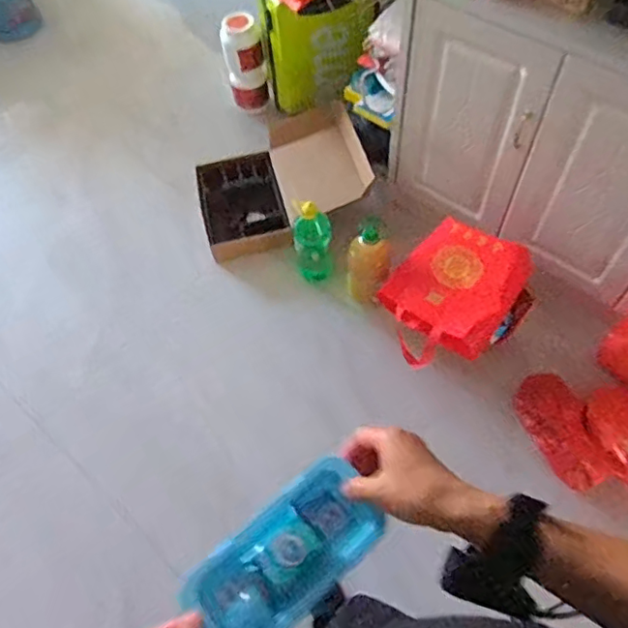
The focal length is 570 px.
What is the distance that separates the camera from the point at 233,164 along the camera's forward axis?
1854 millimetres

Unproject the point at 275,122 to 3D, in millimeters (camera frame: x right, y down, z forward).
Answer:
(-131, -646, 1864)

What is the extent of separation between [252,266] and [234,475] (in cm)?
59.0

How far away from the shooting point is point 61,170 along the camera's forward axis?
6.704 ft

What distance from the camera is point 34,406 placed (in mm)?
1628

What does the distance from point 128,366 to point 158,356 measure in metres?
0.088

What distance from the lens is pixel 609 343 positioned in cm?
156.1

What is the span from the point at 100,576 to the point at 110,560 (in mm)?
38

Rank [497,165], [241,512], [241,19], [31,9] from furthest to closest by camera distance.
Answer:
[31,9], [241,19], [241,512], [497,165]

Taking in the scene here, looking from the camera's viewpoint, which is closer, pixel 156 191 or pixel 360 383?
pixel 360 383

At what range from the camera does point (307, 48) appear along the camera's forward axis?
1.725 m

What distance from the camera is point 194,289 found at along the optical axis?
1753 mm

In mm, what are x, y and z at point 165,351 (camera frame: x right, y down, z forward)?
(-437, 104, 1719)

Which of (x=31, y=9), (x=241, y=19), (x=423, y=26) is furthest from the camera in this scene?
(x=31, y=9)

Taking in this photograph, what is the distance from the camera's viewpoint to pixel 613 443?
4.139 feet

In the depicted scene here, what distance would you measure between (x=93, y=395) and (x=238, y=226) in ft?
2.099

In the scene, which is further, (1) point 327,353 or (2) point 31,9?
(2) point 31,9

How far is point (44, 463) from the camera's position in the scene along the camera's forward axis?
5.143ft

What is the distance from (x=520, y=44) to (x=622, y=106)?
0.800ft

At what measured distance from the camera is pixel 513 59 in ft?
3.886

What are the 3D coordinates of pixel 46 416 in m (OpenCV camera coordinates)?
(-0.733, 0.273, 1.622)

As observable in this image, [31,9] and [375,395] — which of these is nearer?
[375,395]

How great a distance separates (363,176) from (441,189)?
0.824ft
